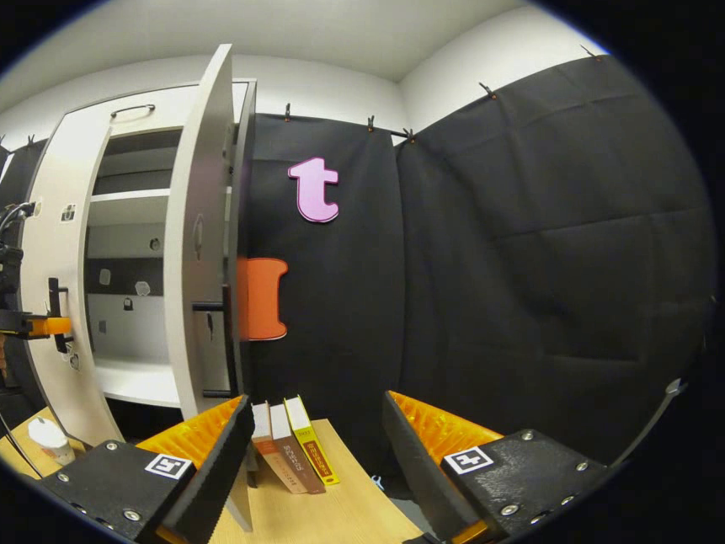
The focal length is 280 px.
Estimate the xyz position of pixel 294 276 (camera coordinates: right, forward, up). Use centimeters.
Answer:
(-20.6, 79.7, -1.6)

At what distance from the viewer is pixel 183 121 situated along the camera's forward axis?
302mm

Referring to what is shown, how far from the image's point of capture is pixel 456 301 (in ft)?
2.735

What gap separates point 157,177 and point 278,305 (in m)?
0.560

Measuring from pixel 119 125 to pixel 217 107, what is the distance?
0.899ft

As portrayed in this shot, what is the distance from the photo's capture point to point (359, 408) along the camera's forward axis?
882mm

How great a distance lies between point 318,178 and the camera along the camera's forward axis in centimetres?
83.1

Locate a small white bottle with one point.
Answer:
[50, 440]

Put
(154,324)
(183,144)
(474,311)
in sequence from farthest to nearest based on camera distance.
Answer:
(474,311) → (154,324) → (183,144)

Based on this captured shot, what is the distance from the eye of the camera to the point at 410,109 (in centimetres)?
149.3

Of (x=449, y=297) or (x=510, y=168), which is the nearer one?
(x=510, y=168)

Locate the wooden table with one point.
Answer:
(321,520)

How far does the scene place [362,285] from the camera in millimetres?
904

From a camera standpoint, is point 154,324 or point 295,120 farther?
point 295,120

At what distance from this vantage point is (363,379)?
0.893m

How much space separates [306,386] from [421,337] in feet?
1.479

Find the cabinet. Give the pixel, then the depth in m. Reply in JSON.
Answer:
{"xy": [135, 284], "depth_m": 0.523}

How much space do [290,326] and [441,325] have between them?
504 mm

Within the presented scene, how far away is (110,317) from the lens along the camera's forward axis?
479 mm

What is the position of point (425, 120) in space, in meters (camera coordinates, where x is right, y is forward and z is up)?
(0.436, 1.380, 1.043)
